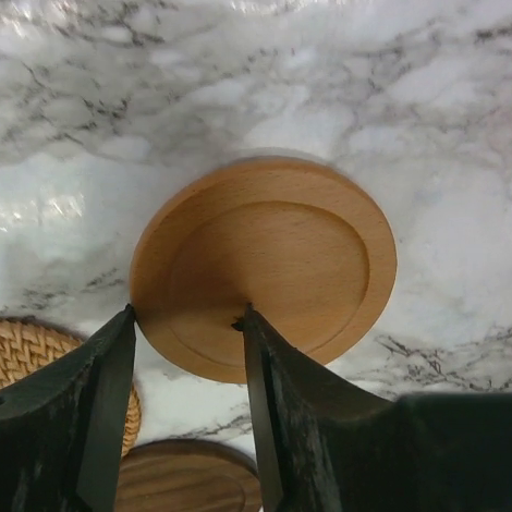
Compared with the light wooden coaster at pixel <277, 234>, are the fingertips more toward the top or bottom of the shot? Bottom.
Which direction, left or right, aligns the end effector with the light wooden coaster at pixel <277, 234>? Right.
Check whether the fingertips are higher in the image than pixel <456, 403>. Yes.
